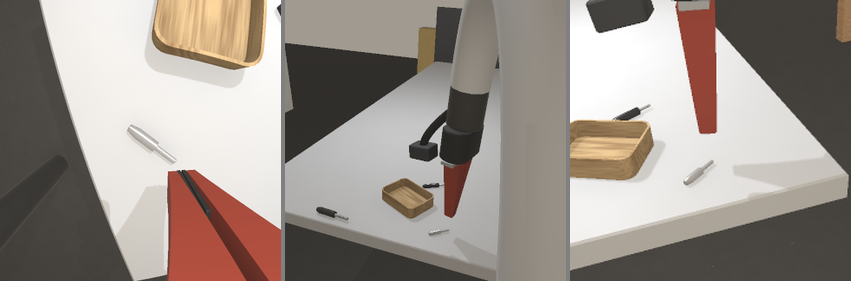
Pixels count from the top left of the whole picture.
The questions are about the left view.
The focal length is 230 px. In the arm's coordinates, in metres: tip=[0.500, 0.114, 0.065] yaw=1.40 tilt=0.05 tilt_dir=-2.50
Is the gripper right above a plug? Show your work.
Plug: pixel (149, 142)
Spot straight below the gripper: (169, 160)
Offset right in the picture ~ -0.015 m
Offset up in the picture ~ 0.016 m
Picture right, in the arm's axes = (cos(yaw), sin(yaw)) = (cos(1.40), sin(1.40)) = (0.170, 0.985)
Picture up, in the arm's axes = (-sin(yaw), cos(yaw)) = (-0.985, 0.170)
Move = offset right * picture right + offset up * picture up = -0.015 * (0.170, 0.985) + 0.016 * (-0.985, 0.170) = (-0.018, -0.012) m
New position = tip + move = (0.500, 0.114) + (-0.018, -0.012) = (0.482, 0.102) m
Distance to move = sqrt((-0.018)**2 + (-0.012)**2) = 0.022 m
Lined up (within 0.02 m)? 0.022 >= 0.02, so no
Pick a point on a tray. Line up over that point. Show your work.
Tray: pixel (212, 12)
Spot straight below the gripper: (169, 160)
Offset right in the picture ~ 0.034 m
Offset up in the picture ~ 0.106 m
Picture right, in the arm's axes = (cos(yaw), sin(yaw)) = (cos(1.40), sin(1.40)) = (0.170, 0.985)
Picture up, in the arm's axes = (-sin(yaw), cos(yaw)) = (-0.985, 0.170)
Move = offset right * picture right + offset up * picture up = 0.034 * (0.170, 0.985) + 0.106 * (-0.985, 0.170) = (-0.099, 0.052) m
New position = tip + move = (0.500, 0.114) + (-0.099, 0.052) = (0.401, 0.166) m
Distance to move = sqrt((-0.099)**2 + 0.052**2) = 0.112 m
Lined up before moving (within 0.02 m)? 0.112 >= 0.02, so no
